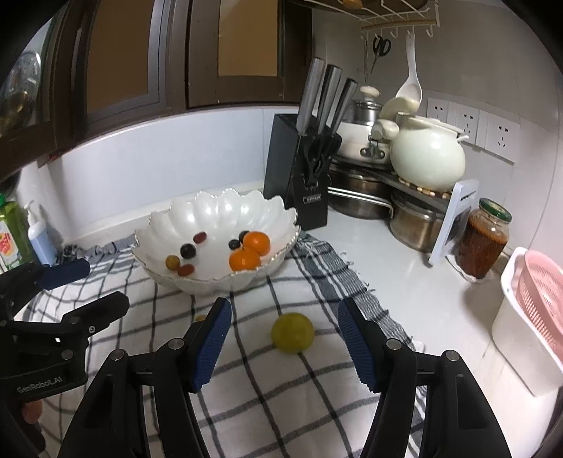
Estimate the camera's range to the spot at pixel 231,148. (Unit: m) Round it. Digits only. 0.47
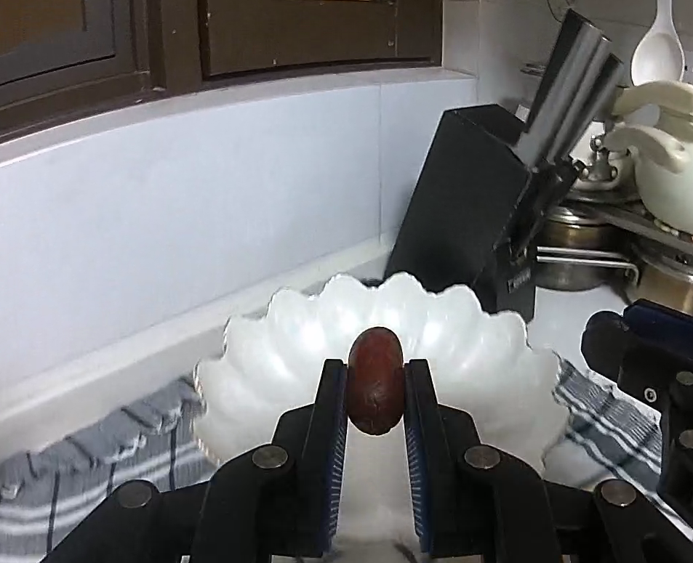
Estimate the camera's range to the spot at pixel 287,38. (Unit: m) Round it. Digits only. 0.43
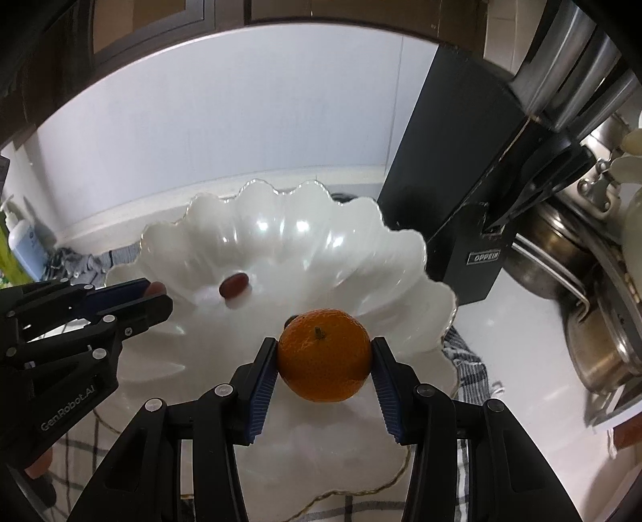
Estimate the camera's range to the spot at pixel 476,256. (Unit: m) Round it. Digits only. 0.18
